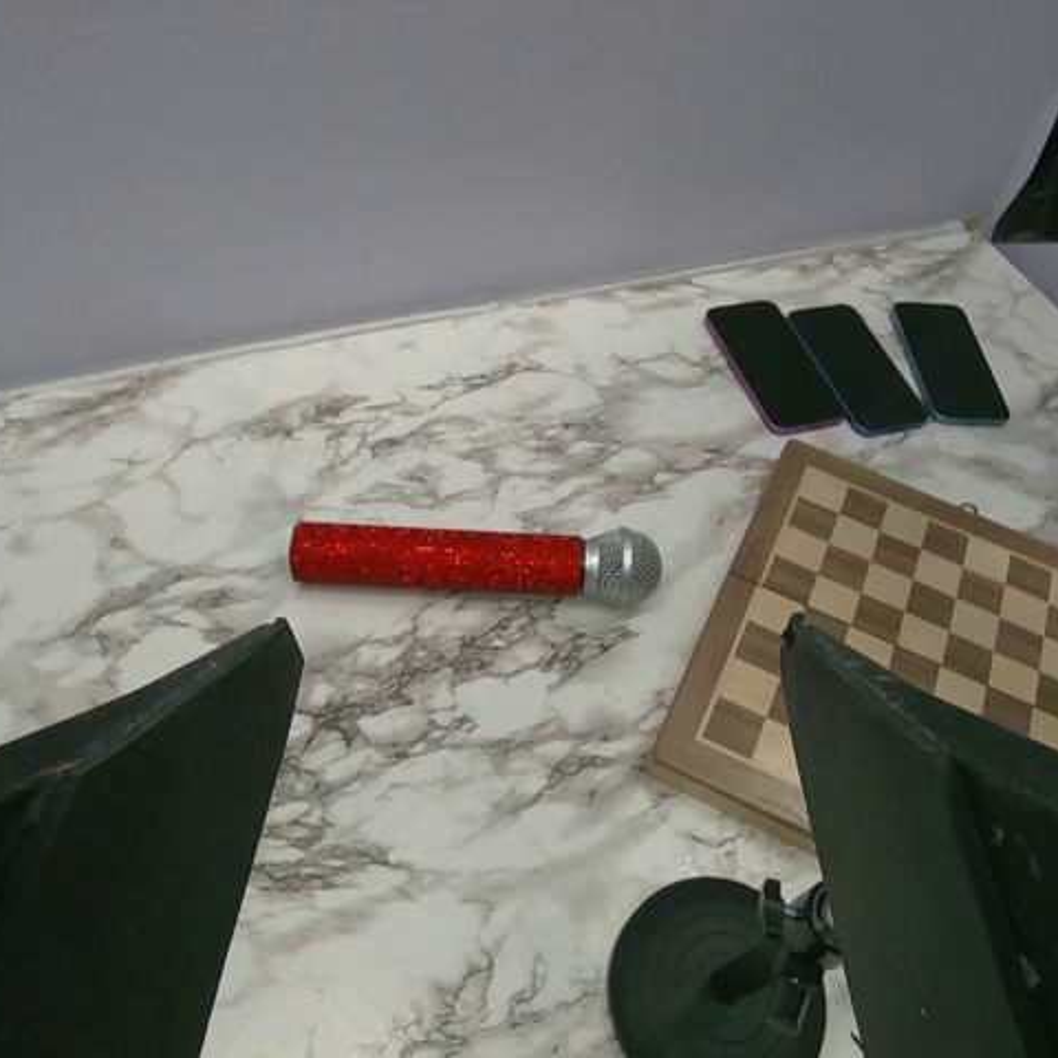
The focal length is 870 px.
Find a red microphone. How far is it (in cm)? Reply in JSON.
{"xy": [616, 567], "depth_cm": 53.9}
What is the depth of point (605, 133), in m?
0.664
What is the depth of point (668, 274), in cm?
79.6
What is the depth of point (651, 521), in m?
0.623
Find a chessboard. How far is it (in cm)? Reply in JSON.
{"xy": [1017, 629], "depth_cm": 57.4}
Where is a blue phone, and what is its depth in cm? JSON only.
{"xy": [957, 384], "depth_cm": 74.2}
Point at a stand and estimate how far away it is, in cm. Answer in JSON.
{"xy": [717, 964], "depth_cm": 43.5}
